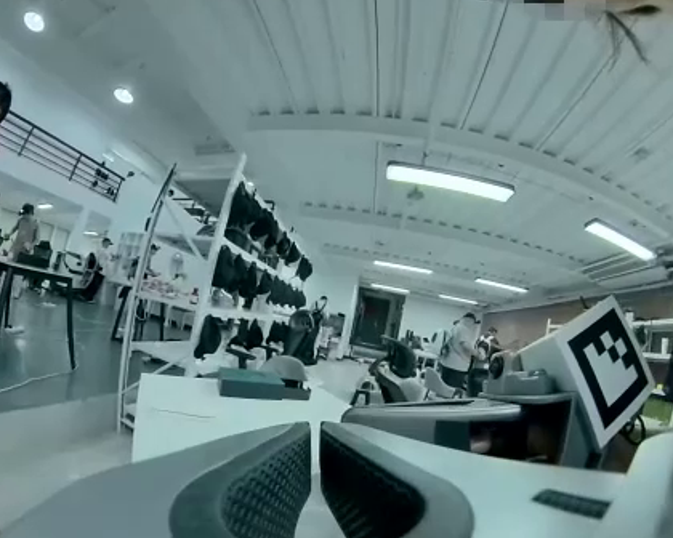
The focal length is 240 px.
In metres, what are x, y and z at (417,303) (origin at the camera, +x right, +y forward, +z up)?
(1.693, 4.929, -0.694)

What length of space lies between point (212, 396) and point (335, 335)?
3957mm

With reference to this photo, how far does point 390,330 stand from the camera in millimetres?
4829

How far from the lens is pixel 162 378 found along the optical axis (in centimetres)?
71.4

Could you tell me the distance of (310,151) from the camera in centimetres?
271.7

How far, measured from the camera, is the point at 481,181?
2.042 meters

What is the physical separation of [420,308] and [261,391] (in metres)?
4.591

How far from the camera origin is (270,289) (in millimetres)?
1946

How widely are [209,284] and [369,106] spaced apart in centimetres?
196.4

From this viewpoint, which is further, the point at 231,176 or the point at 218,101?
the point at 218,101

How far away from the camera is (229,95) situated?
6.170ft

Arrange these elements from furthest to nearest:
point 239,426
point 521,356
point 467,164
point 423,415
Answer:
1. point 467,164
2. point 239,426
3. point 521,356
4. point 423,415

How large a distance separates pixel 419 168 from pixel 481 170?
0.797 m

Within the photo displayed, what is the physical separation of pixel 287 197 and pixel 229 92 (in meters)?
2.176

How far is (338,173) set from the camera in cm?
310.0

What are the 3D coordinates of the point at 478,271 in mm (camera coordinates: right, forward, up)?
(2875, 4629, 7)

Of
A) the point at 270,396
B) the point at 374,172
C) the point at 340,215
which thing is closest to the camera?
the point at 270,396

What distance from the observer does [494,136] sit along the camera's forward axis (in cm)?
190.3

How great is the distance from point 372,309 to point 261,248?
3.229 meters

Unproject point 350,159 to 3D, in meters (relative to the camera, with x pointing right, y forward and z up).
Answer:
(0.169, 2.771, 1.286)

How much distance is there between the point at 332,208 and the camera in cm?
407.9

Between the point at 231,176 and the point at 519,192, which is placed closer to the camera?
the point at 231,176

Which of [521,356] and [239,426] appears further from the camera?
[239,426]
